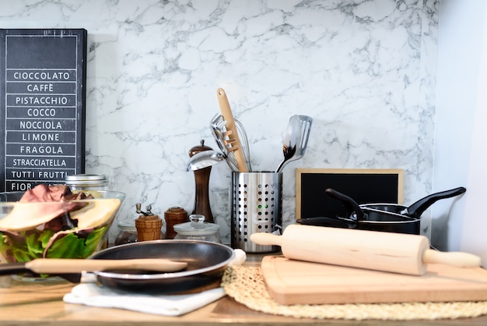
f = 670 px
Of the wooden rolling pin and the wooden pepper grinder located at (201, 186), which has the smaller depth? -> The wooden rolling pin.
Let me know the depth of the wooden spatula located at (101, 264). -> 112cm.
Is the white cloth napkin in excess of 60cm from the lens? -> Yes.
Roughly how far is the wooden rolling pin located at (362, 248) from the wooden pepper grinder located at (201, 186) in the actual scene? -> 49cm.
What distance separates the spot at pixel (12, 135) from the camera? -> 158cm.
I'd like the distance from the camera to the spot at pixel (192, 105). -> 159cm.
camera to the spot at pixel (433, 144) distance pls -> 157cm.
